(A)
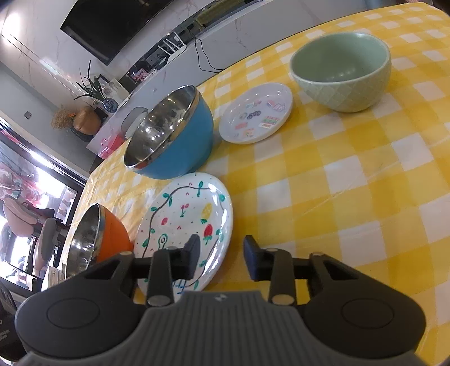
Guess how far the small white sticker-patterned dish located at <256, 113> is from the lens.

That's 9.1 inches.

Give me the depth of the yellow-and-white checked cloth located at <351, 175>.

The depth is 5.2 inches.

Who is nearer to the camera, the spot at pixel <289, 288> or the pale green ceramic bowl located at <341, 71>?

The spot at pixel <289, 288> sits closer.

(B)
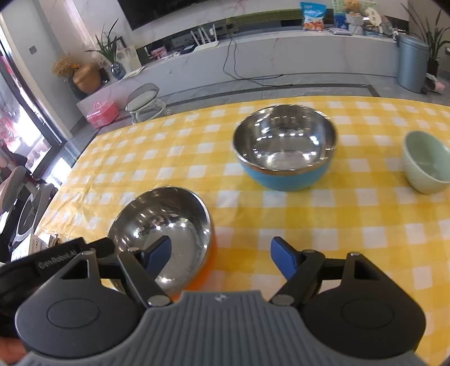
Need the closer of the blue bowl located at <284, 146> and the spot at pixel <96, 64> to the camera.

Pretty sure it's the blue bowl located at <284, 146>.

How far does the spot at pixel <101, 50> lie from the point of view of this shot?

Its depth is about 52.0 inches.

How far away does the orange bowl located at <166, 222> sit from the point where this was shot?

8.0 inches.

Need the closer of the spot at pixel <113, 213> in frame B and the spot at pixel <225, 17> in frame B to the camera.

The spot at pixel <113, 213> in frame B is nearer.

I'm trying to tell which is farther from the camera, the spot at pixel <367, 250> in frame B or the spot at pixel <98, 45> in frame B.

That's the spot at pixel <98, 45> in frame B.

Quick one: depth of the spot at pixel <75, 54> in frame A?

49.4 inches from the camera.

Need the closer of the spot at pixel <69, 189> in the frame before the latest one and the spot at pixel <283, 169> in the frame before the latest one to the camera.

Should be the spot at pixel <283, 169> in the frame before the latest one.

